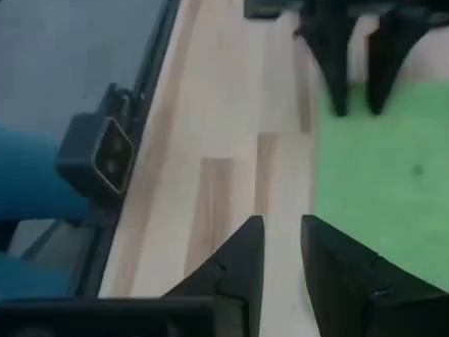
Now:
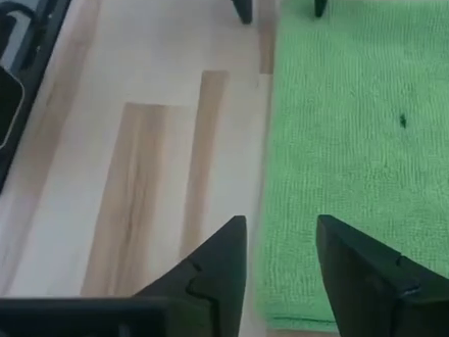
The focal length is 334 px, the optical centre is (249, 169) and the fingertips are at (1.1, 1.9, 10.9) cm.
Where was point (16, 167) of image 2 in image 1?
[127, 207]
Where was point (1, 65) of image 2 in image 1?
[124, 135]
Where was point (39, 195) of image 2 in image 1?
[144, 228]
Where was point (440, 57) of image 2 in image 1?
[447, 126]
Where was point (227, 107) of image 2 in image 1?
[278, 160]
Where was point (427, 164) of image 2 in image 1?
[436, 204]
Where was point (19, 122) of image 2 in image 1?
[130, 173]
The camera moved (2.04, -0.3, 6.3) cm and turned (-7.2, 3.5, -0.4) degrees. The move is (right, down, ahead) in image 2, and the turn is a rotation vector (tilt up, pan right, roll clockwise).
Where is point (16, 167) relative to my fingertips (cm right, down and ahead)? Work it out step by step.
In image 1: (127, 207)
Lens distortion: small
With the camera's turn undone = (127, 207) rotated by (7.2, -3.5, 0.4) degrees = (104, 164)
Parallax in x = 104 - 16 = 88 px
Pixels from centre = 104 - 249 = -145 px
Depth = (focal length * move right - pixels from centre * move ahead) / parallax = (334 * 2.04 - (-145) * 6.3) / 88 = (681.36 - (-913.5)) / 88 = 1594.86 / 88 = 18.1 cm
Right of the camera: about -12.8 cm
Down from the camera: about -0.1 cm
Offset = (right, down, depth) - fingertips = (-12.8, -0.1, 18.1) - (1.1, 1.9, 10.9) = (-13.9, -2.0, 7.2) cm
Between the fingers? no
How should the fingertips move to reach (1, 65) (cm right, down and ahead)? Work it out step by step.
In image 1: (124, 135)
Lens distortion: small
With the camera's turn undone = (124, 135) rotated by (7.2, -3.5, 0.4) degrees = (98, 89)
Parallax in x = 98 - 1 = 97 px
Pixels from centre = 98 - 249 = -151 px
Depth = (focal length * move right - pixels from centre * move ahead) / parallax = (334 * 2.04 - (-151) * 6.3) / 97 = (681.36 - (-951.3)) / 97 = 1632.66 / 97 = 16.8 cm
Right of the camera: about -12.7 cm
Down from the camera: about -5.3 cm
Offset = (right, down, depth) - fingertips = (-12.7, -5.3, 16.8) - (1.1, 1.9, 10.9) = (-13.8, -7.2, 5.9) cm
Between the fingers? no
